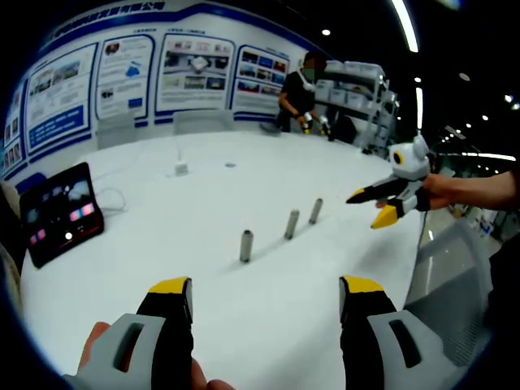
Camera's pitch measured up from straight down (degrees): 60
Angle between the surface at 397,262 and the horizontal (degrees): 0
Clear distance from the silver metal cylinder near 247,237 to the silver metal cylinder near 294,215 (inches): 3
